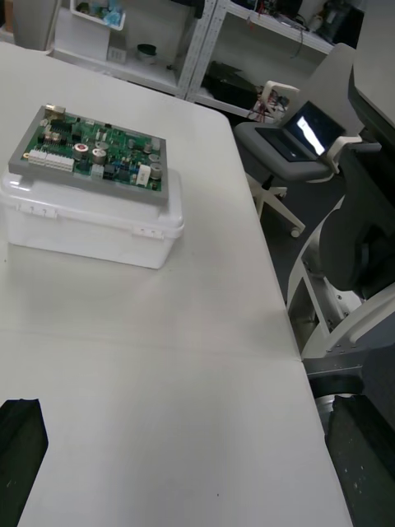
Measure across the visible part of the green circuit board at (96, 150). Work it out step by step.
Actual size: about 16.9 cm
Endpoints: (33, 134), (159, 166)
Size in pixels = sqrt((159 - 33)^2 + (166 - 134)^2) = 130 px
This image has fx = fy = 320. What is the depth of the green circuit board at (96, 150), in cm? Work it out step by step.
Depth = focal length * actual size / size in pixels = 320 * 16.9 / 130 = 41.6 cm
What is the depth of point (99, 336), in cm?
43.3
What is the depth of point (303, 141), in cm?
187.0
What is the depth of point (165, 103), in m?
1.033
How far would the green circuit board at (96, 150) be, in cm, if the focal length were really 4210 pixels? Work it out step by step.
Depth = focal length * actual size / size in pixels = 4210 * 16.9 / 130 = 547.3 cm
